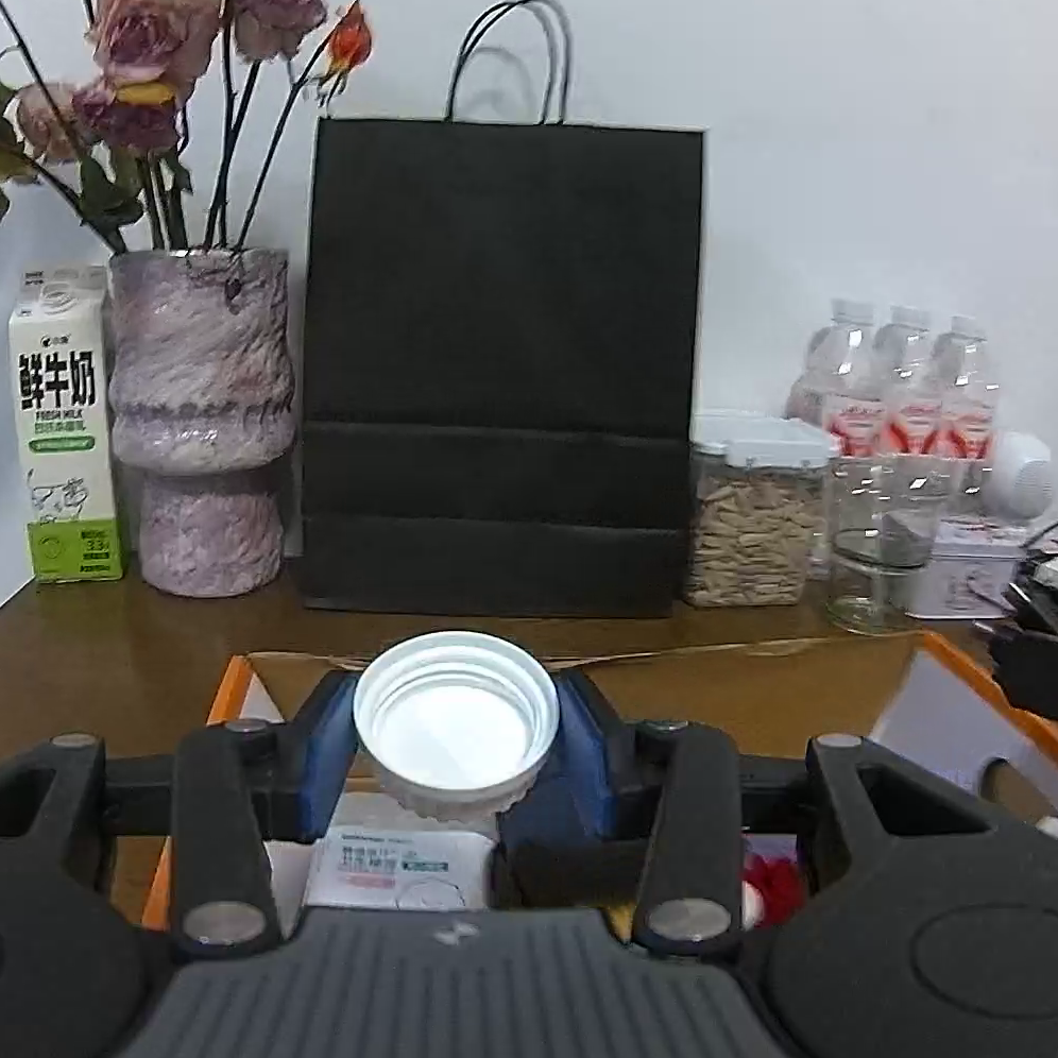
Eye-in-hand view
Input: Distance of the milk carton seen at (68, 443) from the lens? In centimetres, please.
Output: approx. 53.5 cm
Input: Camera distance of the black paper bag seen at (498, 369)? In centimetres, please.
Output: approx. 51.1 cm
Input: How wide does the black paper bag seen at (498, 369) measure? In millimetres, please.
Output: approx. 257 mm
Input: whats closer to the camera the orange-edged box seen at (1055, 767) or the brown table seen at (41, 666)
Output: the orange-edged box
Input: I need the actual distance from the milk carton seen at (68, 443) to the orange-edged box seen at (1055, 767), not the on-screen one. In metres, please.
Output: approx. 0.626 m
